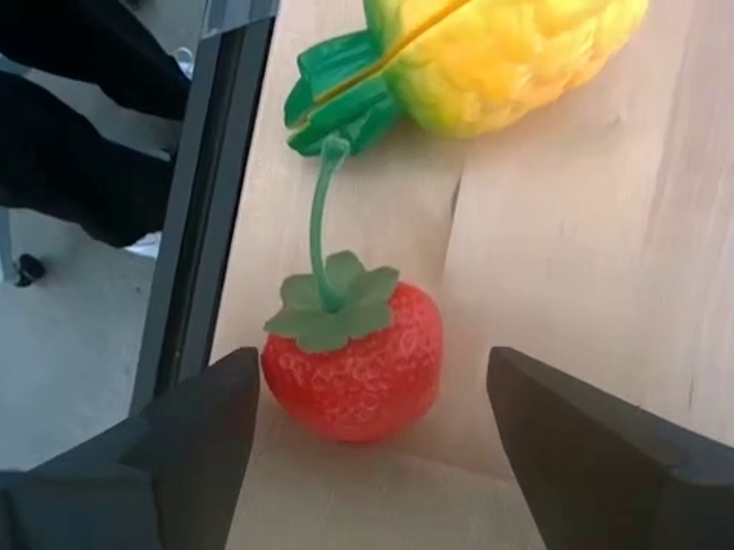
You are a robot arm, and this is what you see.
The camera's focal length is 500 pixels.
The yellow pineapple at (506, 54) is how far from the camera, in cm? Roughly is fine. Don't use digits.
nine centimetres
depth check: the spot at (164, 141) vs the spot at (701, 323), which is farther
the spot at (164, 141)
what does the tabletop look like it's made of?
The tabletop looks like it's made of light wood.
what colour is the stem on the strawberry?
The strawberry's stem is green.
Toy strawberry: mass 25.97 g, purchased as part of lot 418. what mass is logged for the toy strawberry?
25.97 g
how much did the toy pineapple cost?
I can't tell what the toy pineapple cost from the photo.
